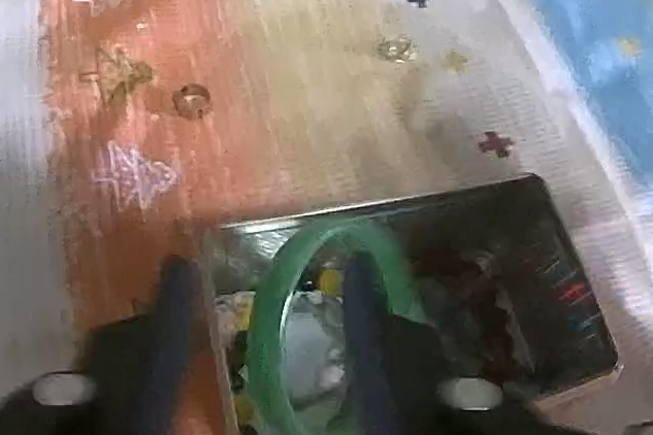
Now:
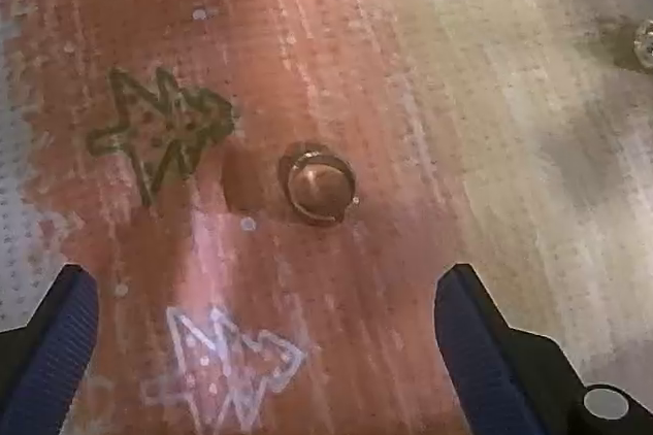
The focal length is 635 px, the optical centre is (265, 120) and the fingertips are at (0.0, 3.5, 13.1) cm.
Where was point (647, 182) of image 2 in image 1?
[382, 110]
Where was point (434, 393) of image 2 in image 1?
[246, 197]
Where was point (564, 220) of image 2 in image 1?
[325, 124]
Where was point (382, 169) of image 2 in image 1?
[226, 97]
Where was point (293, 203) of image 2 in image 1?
[178, 109]
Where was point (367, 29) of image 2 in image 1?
[226, 38]
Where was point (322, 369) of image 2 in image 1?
[186, 183]
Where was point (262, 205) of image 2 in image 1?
[163, 110]
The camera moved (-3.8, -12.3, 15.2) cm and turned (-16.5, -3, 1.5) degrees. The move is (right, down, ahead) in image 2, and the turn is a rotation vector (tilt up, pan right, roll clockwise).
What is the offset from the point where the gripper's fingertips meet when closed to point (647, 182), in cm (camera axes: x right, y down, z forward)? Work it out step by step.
Match in image 1: (382, 110)
Lens distortion: significant, but it mostly cancels in the depth
With the camera's turn undone = (382, 110) rotated by (16.5, 3, -1.5) degrees = (421, -84)
Shift in y = -84 - 182 = -266 px
Pixels from centre = -84 - 120 = -204 px
Depth = (focal length · move down - pixels from centre · move ahead) / shift = (635 · (-12.3) - (-204) · 15.2) / (-266) = (-7810.5 - (-3100.8)) / (-266) = -4709.7 / (-266) = 17.7 cm
Right of the camera ≈ 12.3 cm
Down from the camera ≈ 2.0 cm
From the fingertips = (right, down, depth) - fingertips = (12.3, 2.0, 17.7) - (0.0, 3.5, 13.1) = (12.3, -1.5, 4.6) cm
Would closing now pinch that exact spot? no
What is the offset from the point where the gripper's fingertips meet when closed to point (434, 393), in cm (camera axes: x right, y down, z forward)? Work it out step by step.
Match in image 1: (246, 197)
Lens distortion: significant, but it mostly cancels in the depth
With the camera's turn undone = (246, 197) rotated by (16.5, 3, -1.5) degrees = (279, 13)
Shift in y = 13 - 393 = -380 px
Pixels from centre = 13 - 120 = -107 px
Depth = (focal length · move down - pixels from centre · move ahead) / shift = (635 · (-12.3) - (-107) · 15.2) / (-380) = (-7810.5 - (-1626.4)) / (-380) = -6184.1 / (-380) = 16.3 cm
Right of the camera ≈ 4.8 cm
Down from the camera ≈ 7.7 cm
From the fingertips = (right, down, depth) - fingertips = (4.8, 7.7, 16.3) - (0.0, 3.5, 13.1) = (4.8, 4.2, 3.2) cm
Would closing now pinch that exact spot? no
